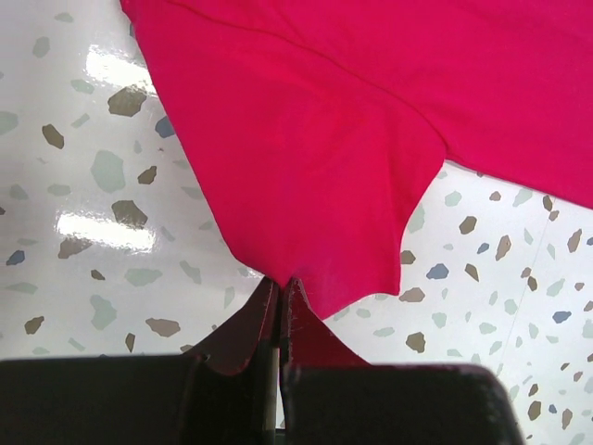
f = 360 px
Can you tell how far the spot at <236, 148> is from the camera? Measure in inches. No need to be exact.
9 in.

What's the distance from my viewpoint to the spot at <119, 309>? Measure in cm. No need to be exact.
22 cm.

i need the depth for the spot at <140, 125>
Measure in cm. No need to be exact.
21 cm.

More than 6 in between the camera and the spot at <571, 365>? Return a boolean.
True

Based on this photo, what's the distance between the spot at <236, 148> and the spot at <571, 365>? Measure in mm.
346 mm.

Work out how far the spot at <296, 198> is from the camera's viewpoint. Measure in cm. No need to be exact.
23 cm.

